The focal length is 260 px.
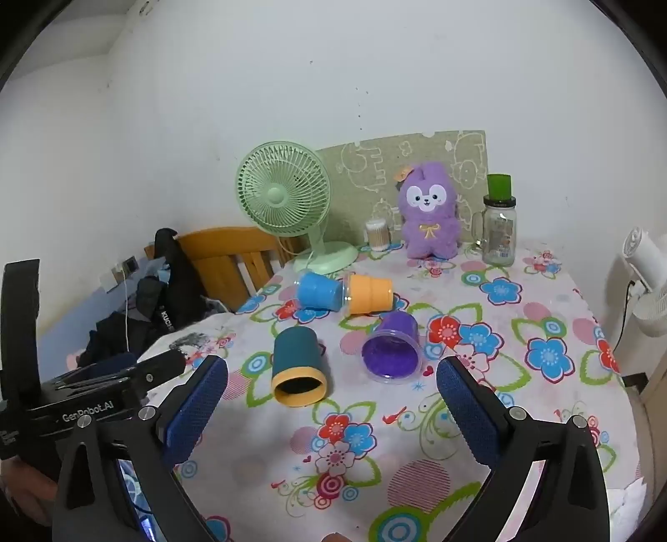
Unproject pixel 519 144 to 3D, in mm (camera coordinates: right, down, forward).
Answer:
(444, -333, 417)

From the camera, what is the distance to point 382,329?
28.2cm

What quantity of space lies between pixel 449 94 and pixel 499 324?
0.51m

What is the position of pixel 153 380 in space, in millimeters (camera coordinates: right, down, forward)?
(-113, 60, 126)

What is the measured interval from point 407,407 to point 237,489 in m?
0.21

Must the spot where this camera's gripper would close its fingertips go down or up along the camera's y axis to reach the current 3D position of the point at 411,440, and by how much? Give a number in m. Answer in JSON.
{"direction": "down", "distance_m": 0.125}

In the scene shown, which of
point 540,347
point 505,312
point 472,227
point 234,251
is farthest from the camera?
point 234,251

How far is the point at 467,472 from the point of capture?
17.0 cm

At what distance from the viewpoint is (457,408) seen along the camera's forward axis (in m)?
0.09

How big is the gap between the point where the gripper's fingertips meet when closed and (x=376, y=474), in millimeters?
169

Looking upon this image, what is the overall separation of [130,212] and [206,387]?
1.54 m

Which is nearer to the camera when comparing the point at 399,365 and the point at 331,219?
the point at 399,365

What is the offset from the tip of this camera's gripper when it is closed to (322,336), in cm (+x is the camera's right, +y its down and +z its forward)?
(-1.7, 4.6, 28.5)

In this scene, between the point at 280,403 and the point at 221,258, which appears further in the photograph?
the point at 221,258

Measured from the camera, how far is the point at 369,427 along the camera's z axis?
25.0 cm

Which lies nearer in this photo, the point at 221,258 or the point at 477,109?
the point at 477,109

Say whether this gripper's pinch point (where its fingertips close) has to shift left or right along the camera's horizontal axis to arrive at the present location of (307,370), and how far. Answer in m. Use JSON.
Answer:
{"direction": "left", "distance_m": 0.029}

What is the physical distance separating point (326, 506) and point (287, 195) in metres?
0.51

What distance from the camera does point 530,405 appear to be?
201 mm

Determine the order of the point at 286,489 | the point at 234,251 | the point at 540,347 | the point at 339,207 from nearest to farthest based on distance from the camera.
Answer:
the point at 286,489 < the point at 540,347 < the point at 339,207 < the point at 234,251

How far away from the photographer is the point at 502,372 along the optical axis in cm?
25.5

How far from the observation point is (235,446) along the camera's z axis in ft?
0.84

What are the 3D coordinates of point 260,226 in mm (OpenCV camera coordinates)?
(-165, -138, 571)

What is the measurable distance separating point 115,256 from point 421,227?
147.0 cm

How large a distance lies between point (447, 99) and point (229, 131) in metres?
0.64

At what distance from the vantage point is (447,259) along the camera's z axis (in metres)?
0.54

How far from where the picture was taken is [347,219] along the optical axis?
702mm
